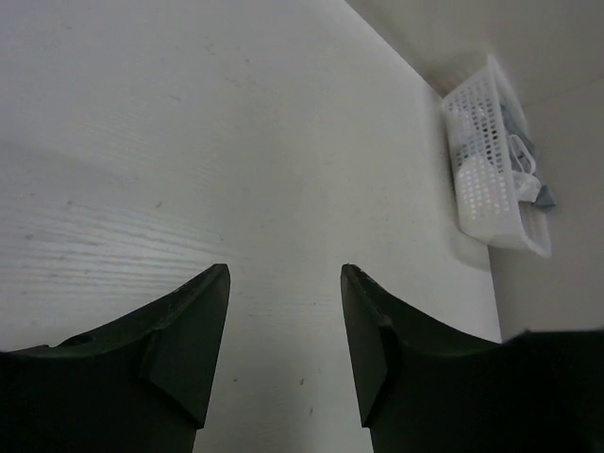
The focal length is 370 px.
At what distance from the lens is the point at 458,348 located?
0.064 meters

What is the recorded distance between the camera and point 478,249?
0.716 metres

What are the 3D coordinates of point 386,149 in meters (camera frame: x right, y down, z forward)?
(0.127, -0.114, 0.512)

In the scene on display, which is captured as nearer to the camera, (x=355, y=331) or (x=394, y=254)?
(x=355, y=331)

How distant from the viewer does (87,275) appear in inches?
8.34

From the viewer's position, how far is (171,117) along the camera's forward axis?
272 millimetres

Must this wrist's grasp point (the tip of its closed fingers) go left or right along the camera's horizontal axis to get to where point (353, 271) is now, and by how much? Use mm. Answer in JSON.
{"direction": "right", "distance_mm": 26}

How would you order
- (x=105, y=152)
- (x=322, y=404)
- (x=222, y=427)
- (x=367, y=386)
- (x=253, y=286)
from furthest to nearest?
1. (x=322, y=404)
2. (x=253, y=286)
3. (x=222, y=427)
4. (x=105, y=152)
5. (x=367, y=386)

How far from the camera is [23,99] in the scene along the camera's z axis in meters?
0.205

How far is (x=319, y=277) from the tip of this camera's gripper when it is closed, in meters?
0.211

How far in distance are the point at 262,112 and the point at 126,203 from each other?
163 mm

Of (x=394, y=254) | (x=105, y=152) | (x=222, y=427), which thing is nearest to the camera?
(x=105, y=152)

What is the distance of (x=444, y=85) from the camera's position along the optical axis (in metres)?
0.715

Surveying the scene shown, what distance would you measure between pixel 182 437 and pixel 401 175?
1.609ft

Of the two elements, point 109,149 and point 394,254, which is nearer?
point 109,149

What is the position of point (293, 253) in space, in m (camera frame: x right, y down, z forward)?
(-0.002, 0.020, 0.338)

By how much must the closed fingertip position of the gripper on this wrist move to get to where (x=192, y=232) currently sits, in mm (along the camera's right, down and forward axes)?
(-70, -16, 117)

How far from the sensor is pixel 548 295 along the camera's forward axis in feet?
2.346

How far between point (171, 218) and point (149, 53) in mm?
125

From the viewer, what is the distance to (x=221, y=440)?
0.252 m

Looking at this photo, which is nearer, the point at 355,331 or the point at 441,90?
the point at 355,331

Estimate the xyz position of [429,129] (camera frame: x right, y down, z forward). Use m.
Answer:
(0.238, -0.180, 0.646)

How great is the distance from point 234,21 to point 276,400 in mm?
337

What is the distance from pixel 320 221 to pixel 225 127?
132 mm

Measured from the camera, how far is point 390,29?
597 mm

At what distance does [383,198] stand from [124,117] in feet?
1.079

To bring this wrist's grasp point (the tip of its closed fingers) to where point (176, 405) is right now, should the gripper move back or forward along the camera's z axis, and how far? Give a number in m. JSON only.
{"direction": "back", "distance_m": 0.061}
